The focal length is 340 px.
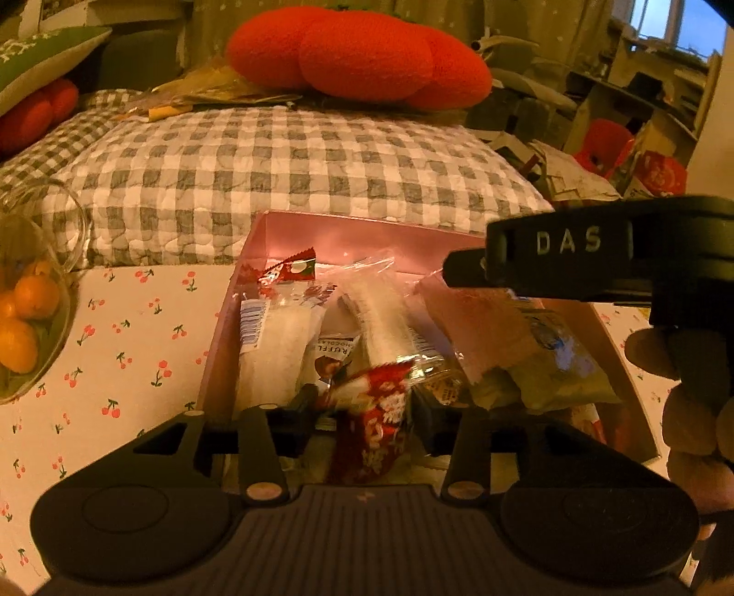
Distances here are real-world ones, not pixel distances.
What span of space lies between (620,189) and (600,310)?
1548mm

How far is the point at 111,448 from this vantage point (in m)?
0.143

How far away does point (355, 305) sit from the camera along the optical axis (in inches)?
8.21

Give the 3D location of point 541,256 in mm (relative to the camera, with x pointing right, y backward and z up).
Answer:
(51, -87, 15)

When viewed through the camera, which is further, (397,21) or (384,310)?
(397,21)

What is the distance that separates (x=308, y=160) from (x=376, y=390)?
8.01 inches

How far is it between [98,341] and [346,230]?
20.2 centimetres

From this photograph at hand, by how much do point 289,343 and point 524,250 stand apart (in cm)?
12.0

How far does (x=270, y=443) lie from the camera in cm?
7.8

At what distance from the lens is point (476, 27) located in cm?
126.9

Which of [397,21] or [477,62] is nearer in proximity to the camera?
[397,21]

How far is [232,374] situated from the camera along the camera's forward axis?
0.554 feet

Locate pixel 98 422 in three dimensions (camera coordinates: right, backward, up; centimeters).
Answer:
(-15.9, -15.1, -6.7)

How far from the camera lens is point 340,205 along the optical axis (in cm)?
26.0

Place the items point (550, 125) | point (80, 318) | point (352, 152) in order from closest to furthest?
point (80, 318) → point (352, 152) → point (550, 125)

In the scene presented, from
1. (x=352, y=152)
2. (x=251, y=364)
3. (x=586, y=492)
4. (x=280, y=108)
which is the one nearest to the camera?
(x=586, y=492)

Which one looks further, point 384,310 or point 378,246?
point 378,246

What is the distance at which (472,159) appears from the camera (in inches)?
12.42

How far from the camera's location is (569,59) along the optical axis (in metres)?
1.385

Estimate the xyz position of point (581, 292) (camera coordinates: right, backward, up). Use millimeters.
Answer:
(58, -78, 5)

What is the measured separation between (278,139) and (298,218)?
98 mm

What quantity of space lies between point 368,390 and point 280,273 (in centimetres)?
10.1

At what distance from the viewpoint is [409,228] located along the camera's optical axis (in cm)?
25.4
